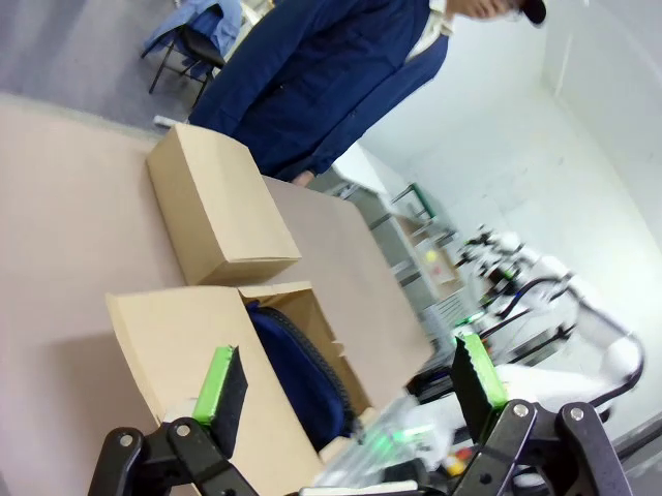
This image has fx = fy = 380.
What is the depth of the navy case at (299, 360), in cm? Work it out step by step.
True span ≈ 19.1 cm
Opposite edges: (273, 308), (338, 437)
Span in the image = √((338 − 273)² + (437 − 308)²) = 144 px
Depth = focal length × true span ÷ span in the image = 380 × 19.1 ÷ 144 = 50.4 cm
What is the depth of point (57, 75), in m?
1.291
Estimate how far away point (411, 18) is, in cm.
70.7
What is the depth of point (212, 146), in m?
0.570
